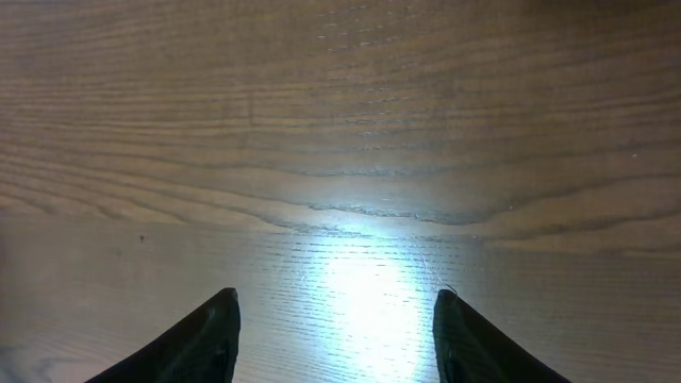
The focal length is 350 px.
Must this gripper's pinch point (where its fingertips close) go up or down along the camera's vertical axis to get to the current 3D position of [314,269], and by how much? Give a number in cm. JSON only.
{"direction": "down", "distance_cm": 2.9}

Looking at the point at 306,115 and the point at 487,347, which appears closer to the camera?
the point at 487,347

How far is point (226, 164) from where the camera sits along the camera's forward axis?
278mm

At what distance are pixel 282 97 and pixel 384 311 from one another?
0.585 ft

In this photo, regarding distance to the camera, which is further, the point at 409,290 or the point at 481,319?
the point at 409,290

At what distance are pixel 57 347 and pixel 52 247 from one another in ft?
0.46

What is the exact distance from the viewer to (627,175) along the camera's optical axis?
0.644 ft

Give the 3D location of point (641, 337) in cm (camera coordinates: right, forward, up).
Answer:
(19.1, 21.5, -9.3)

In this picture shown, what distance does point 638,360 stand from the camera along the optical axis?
0.22m

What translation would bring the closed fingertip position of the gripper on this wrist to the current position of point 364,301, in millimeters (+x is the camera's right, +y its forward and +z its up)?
(21, 175, -52)

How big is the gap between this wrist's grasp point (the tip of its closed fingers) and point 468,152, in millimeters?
161

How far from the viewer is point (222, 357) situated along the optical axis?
0.08 m

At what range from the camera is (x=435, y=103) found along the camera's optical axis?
0.717 feet

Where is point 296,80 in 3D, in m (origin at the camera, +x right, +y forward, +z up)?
(-0.029, 0.242, 0.077)

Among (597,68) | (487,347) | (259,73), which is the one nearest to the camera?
(487,347)

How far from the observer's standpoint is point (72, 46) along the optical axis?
0.969 feet

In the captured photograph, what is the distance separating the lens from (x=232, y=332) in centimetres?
8.9

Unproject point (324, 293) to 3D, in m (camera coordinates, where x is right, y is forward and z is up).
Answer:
(-0.011, 0.279, -0.083)

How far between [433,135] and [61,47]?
0.33 meters

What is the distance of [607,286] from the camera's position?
8.43 inches

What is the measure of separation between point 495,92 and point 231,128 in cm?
18.8

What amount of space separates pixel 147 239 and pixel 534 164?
0.33m

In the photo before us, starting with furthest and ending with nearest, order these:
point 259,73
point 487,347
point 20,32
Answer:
point 20,32, point 259,73, point 487,347

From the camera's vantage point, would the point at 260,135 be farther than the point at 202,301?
No

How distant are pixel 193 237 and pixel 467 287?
0.758 ft

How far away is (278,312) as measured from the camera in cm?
29.8

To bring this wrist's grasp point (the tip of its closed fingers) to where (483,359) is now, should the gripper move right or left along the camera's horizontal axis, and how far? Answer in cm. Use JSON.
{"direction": "right", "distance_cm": 2.8}
